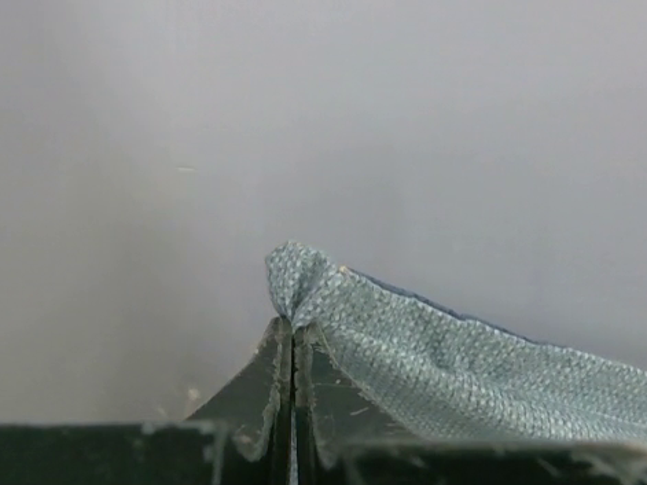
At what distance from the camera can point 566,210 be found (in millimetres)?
269

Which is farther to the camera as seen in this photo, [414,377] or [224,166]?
[224,166]

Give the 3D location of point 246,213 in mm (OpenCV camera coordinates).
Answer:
(-37, -14, 259)

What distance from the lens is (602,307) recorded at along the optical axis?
12.22 inches

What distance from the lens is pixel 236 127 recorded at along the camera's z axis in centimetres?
23.4

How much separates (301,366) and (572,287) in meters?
0.239

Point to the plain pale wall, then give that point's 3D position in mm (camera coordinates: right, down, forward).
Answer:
(122,140), at (-89, -45, 233)

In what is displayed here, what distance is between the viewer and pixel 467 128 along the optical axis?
9.47 inches

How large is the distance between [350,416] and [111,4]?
0.631 feet

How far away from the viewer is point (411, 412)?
194mm

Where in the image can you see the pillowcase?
(506, 374)

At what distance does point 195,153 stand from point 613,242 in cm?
21.6

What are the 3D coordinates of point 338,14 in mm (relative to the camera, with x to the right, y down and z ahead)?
(6, -88, 212)

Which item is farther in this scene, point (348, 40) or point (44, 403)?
point (44, 403)

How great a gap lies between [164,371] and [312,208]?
14.6 centimetres

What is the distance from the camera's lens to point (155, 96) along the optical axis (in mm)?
225

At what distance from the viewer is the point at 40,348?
30.2 cm

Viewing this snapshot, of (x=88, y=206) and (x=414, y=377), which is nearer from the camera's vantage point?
(x=414, y=377)

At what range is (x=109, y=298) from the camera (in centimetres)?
28.4
